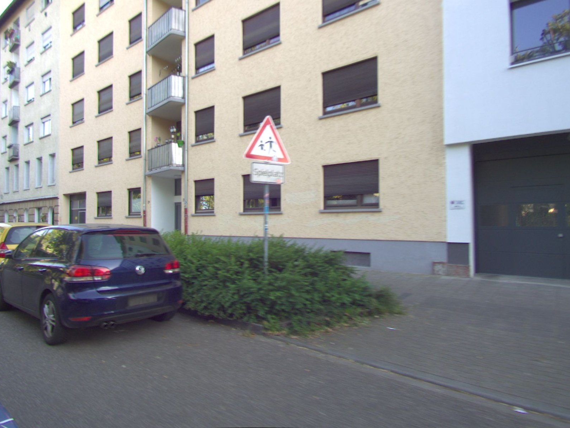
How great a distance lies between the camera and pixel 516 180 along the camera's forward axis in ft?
28.6

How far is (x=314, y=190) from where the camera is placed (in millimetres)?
10726

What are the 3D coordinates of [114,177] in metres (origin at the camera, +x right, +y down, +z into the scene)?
(-8.67, -1.82, 17.48)

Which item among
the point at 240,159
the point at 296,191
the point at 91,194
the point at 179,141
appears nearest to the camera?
the point at 296,191

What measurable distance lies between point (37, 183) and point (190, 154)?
16.6m

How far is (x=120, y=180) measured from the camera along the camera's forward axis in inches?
672

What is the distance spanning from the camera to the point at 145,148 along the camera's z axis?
15.8 metres

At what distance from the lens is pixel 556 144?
326 inches

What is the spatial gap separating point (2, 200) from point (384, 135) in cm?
3171

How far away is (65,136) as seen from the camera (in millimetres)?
20991

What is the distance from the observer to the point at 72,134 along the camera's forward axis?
804 inches

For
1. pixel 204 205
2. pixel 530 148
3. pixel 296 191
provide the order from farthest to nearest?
pixel 204 205, pixel 296 191, pixel 530 148

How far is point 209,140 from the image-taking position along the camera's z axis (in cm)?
1348

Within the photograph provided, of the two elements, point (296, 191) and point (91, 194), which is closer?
point (296, 191)

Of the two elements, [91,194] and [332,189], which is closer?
[332,189]

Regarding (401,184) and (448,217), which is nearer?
(448,217)

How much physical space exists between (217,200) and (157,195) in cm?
432

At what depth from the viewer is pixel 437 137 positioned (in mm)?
8811

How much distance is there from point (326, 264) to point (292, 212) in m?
5.06

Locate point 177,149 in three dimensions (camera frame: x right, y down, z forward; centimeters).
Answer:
(-436, -254, 1413)

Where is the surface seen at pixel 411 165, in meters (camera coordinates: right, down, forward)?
(3.15, -1.17, 9.15)

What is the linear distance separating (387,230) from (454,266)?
5.69 feet

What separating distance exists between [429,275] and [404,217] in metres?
1.49
